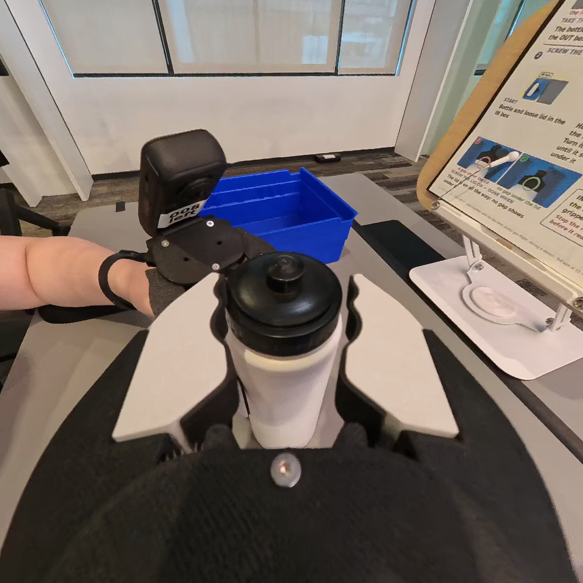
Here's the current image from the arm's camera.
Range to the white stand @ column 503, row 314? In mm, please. 394 millimetres.
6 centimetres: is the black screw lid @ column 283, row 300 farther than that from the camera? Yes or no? Yes.
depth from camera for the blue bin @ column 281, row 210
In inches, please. 23.0 inches.
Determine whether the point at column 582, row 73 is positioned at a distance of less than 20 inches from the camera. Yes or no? Yes.
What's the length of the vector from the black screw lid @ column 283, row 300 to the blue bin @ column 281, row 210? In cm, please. 49.1 centimetres.
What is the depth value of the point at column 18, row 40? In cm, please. 165.7 centimetres.
